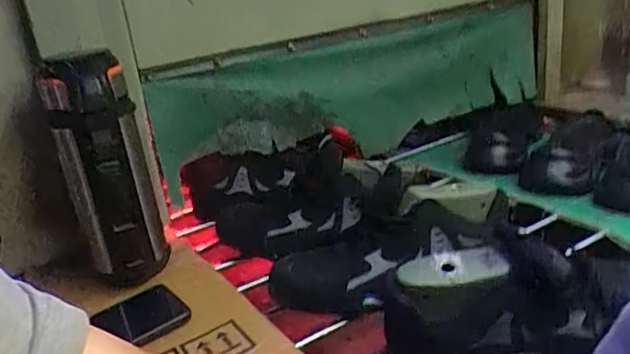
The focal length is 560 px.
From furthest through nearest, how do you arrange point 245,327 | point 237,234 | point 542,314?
point 237,234 → point 245,327 → point 542,314

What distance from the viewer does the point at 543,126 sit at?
1162 mm

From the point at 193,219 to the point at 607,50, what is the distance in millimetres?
893

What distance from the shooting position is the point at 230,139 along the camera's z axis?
0.865m

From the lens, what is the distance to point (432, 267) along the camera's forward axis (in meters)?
0.499

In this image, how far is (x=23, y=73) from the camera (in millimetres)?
638

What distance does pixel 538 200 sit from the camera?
0.831m

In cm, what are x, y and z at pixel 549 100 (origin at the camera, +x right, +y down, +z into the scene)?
(52.9, -17.3, 125.5)

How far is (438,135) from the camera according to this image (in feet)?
3.781

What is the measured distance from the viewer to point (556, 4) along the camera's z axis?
0.909 m

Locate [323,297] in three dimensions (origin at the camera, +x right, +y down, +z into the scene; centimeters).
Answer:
(1.0, 13.7, 63.0)

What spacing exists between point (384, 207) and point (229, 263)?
248 millimetres

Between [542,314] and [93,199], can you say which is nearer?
[542,314]

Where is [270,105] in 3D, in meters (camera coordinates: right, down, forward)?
(-0.073, -0.116, 0.901)

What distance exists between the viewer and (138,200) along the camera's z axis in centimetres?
62.5

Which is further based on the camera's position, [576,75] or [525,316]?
[576,75]

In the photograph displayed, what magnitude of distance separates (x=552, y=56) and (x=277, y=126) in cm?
57.0

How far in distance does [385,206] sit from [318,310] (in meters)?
0.152

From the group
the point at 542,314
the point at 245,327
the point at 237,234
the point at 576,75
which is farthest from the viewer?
the point at 576,75

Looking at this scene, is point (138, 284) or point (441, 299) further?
point (138, 284)

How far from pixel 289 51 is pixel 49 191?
44.0 centimetres

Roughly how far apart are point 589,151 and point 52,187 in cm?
76.3

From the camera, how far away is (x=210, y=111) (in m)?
0.859
